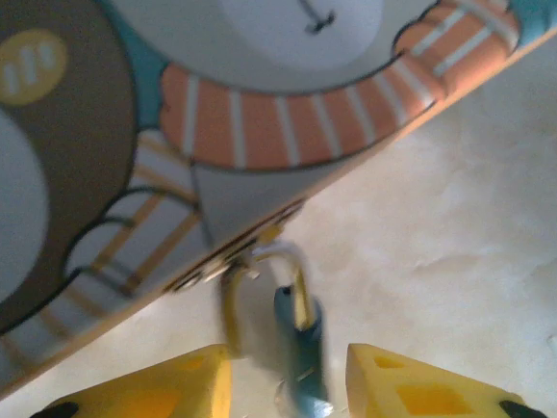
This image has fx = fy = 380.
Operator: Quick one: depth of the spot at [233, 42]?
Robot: approx. 42 millimeters
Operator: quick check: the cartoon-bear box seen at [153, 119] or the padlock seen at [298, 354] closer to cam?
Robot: the cartoon-bear box
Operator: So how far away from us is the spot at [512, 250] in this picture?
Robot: approx. 120 millimeters
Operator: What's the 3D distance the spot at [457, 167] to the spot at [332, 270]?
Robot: approx. 53 millimeters
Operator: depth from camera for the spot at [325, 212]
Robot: approx. 116 millimeters
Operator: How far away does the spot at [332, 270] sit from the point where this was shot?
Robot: approx. 114 millimeters
